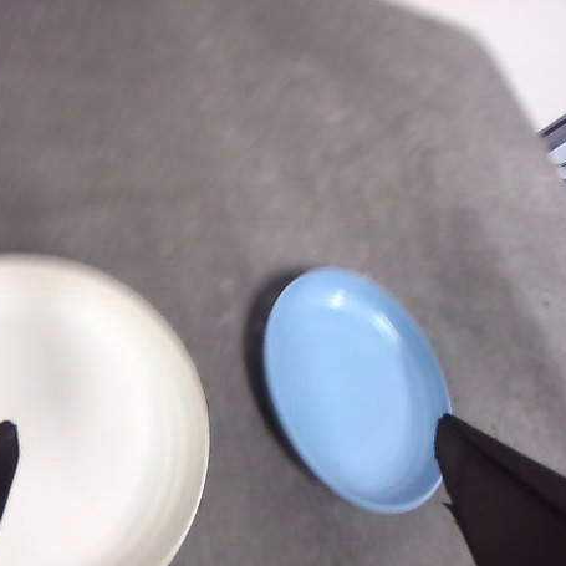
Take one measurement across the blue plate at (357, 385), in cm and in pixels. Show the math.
Physical size ≈ 19.6 cm
Opposite edges: (301, 277), (416, 507)
Size in pixels = √((416 - 301)² + (507 - 277)²) = 257 px
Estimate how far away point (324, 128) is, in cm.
62.8
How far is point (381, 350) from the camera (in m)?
0.510
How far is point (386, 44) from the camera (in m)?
0.811
